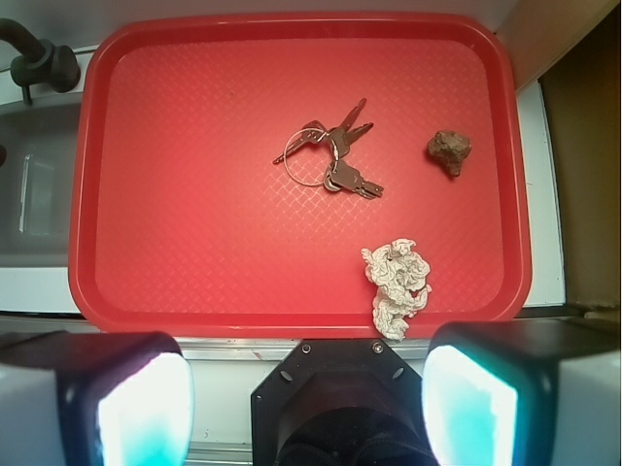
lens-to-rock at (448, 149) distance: 279 mm
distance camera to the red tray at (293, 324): 270 mm
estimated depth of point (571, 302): 284 mm
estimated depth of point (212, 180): 298 mm
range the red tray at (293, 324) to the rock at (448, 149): 205 mm
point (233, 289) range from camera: 286 mm
